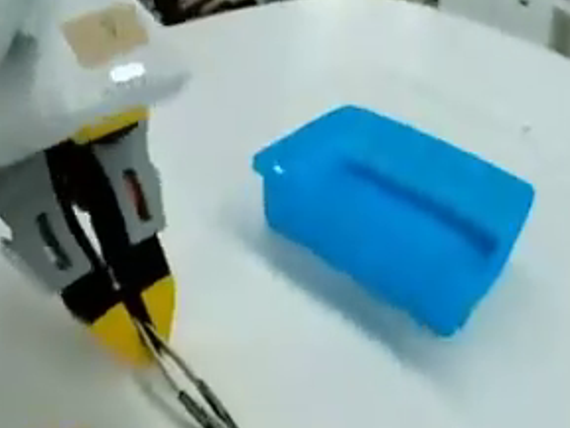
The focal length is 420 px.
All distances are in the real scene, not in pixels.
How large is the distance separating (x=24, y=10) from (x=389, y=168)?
29.1 cm

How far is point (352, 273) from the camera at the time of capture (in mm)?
262

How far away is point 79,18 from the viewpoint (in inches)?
3.86

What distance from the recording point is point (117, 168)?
0.18m

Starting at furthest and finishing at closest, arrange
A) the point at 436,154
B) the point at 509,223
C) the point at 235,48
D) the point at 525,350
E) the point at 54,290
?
the point at 235,48 → the point at 436,154 → the point at 509,223 → the point at 525,350 → the point at 54,290

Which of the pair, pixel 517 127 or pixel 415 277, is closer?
pixel 415 277

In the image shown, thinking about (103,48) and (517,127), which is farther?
(517,127)

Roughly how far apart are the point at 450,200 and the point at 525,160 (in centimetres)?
16.0

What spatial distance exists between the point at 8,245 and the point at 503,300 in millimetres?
286

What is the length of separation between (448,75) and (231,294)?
48.2 centimetres

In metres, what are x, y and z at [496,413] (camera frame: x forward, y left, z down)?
(0.190, -0.122, 0.103)

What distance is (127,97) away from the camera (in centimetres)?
10.7

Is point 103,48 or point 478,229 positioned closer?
point 103,48

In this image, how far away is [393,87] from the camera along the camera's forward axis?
1.653ft

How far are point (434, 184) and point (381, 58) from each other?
1.163ft

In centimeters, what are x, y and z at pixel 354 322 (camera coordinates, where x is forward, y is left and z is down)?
(23.7, -4.2, 6.2)

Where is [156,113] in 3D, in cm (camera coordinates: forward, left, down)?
(45.0, 14.2, -11.7)

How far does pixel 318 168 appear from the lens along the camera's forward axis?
1.083 feet

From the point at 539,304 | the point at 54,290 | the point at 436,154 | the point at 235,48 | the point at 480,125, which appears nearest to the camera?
the point at 54,290

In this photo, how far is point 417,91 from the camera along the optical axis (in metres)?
0.50

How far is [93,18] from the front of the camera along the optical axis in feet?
0.33

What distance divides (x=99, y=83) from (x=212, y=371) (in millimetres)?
162

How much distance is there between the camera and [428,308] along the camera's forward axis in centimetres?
22.7
